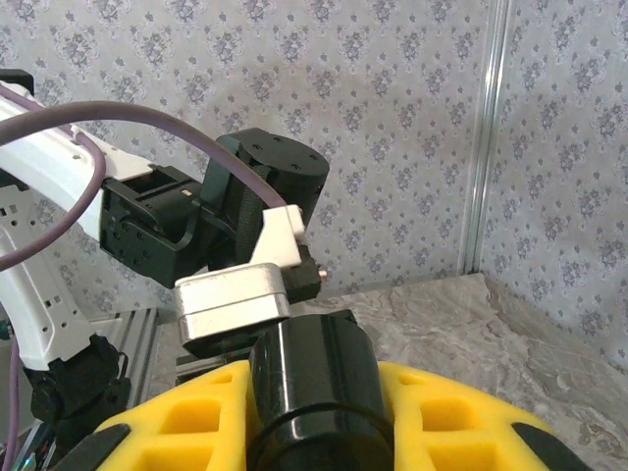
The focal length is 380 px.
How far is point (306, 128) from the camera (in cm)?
74.0
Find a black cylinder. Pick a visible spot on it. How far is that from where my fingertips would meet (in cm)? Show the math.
Where the fingertips would meet: at (319, 381), depth: about 9.3 cm
Black cylinder: at (319, 414), depth: about 6.6 cm
Forward = object depth - fingertip depth = 6.6 - 9.3 = -2.7 cm
Right of the fingertips: about 0.0 cm
Down from the fingertips: about -0.5 cm
Total distance = sqrt(forward^2 + right^2 + down^2) = sqrt((-2.7)^2 + 0.0^2 + (-0.5)^2) = 2.7 cm
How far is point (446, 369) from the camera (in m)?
0.600
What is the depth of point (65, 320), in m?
0.426
